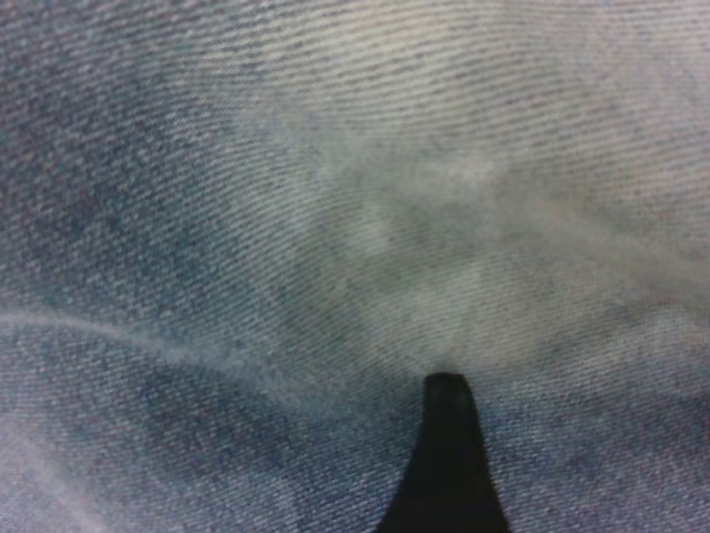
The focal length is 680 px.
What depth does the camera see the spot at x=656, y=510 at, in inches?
5 in
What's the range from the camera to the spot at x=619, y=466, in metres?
0.13 m
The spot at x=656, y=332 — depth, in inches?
5 in
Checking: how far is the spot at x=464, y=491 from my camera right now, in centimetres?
9 cm
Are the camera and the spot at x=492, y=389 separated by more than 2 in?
yes
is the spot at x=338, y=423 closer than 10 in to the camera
yes
